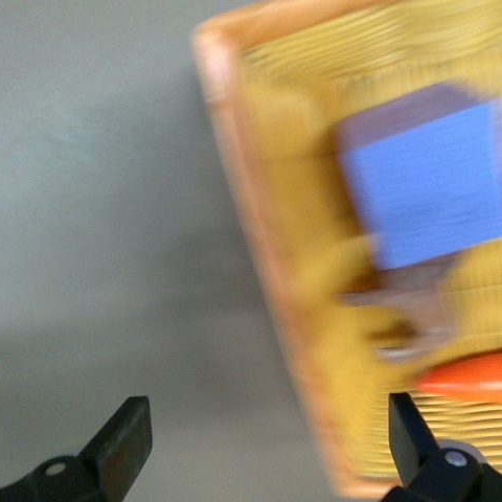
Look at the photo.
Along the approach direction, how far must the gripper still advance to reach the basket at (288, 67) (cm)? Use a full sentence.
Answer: Along the gripper's pointing direction, the basket at (288, 67) lies ahead of the fingertips by 2.9 cm.
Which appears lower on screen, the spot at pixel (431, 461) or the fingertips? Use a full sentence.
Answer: The spot at pixel (431, 461) is lower in the picture.
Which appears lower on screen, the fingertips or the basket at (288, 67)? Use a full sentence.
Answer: In the photo, the fingertips appear lower than the basket at (288, 67).
